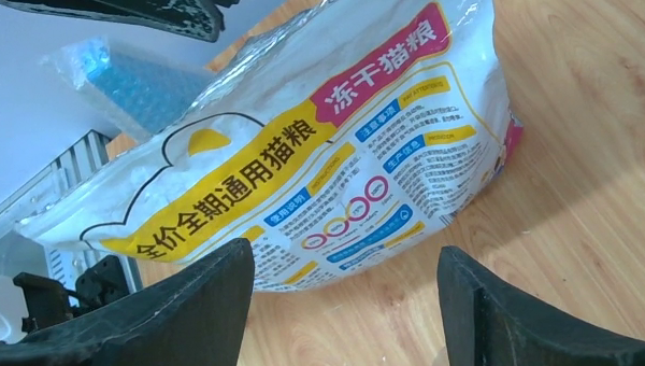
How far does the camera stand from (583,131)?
1.316 feet

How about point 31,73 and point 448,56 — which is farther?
point 31,73

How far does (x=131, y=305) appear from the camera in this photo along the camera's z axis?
0.098 metres

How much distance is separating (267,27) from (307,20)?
0.426 meters

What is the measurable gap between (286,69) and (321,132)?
0.047 metres

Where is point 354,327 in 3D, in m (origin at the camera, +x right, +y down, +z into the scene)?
(0.032, 0.141, 0.445)

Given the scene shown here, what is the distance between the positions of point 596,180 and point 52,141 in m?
0.714

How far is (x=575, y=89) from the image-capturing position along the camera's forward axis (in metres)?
0.416

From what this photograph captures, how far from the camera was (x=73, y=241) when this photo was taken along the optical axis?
285 millimetres

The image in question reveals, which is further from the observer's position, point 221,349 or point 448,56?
point 448,56

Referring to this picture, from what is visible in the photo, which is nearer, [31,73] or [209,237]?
[209,237]

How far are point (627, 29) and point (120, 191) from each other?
0.449 meters

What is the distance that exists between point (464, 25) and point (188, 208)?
18.5 centimetres

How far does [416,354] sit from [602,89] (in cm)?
29.7

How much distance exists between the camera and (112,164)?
0.847 feet

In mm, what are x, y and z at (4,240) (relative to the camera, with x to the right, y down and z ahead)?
(-475, 87, 729)

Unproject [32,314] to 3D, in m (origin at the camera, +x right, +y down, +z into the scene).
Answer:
(-0.271, 0.124, 0.452)

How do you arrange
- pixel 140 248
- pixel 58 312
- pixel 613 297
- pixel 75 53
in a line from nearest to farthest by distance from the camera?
pixel 140 248
pixel 613 297
pixel 75 53
pixel 58 312

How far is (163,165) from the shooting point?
26.1cm

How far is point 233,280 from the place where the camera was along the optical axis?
131mm

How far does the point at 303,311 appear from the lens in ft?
1.556

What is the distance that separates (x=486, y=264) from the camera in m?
0.405

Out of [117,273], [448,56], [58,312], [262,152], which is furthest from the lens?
[117,273]
